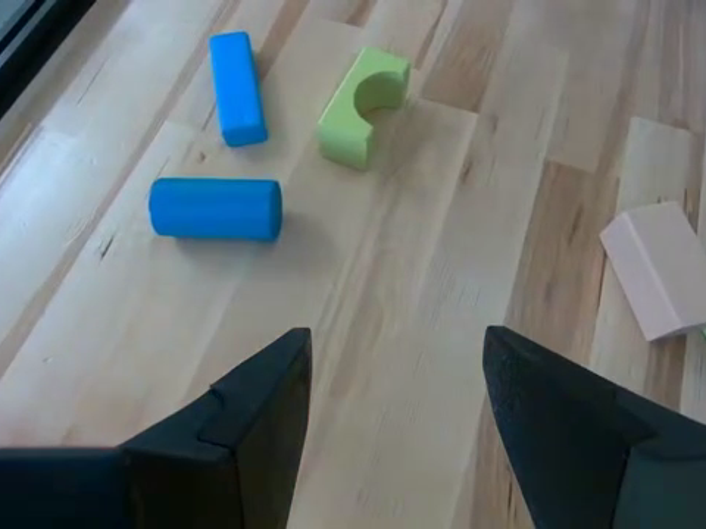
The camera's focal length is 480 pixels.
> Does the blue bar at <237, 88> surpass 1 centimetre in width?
yes
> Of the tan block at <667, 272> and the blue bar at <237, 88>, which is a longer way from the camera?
blue bar
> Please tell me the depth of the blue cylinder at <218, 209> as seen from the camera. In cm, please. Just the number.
23.7
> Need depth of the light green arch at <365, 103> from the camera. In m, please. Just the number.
0.273
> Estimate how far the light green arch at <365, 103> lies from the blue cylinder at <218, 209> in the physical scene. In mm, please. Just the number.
105
